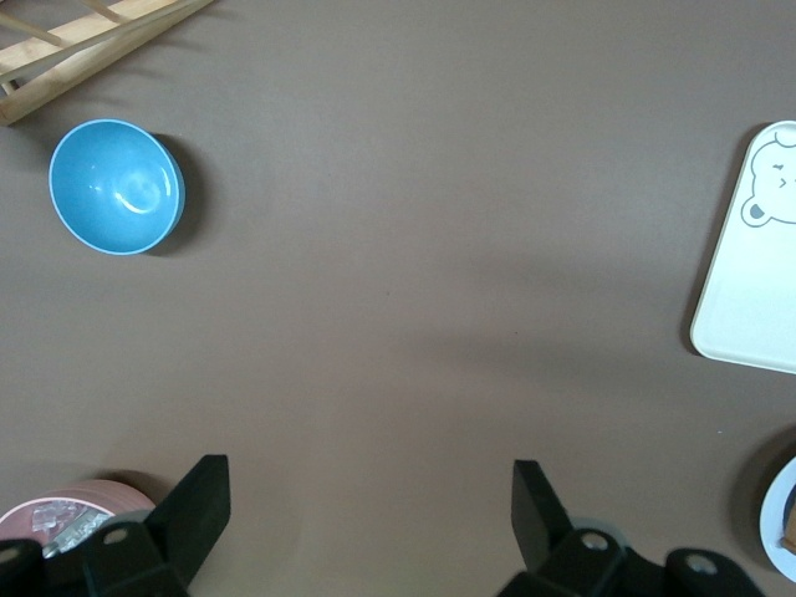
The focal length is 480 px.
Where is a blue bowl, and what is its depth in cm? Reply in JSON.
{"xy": [117, 185], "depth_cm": 52.0}
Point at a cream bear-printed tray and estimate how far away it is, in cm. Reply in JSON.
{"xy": [744, 322], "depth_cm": 55.3}
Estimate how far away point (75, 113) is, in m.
0.523
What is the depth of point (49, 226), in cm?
54.8
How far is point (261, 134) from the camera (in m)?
0.524
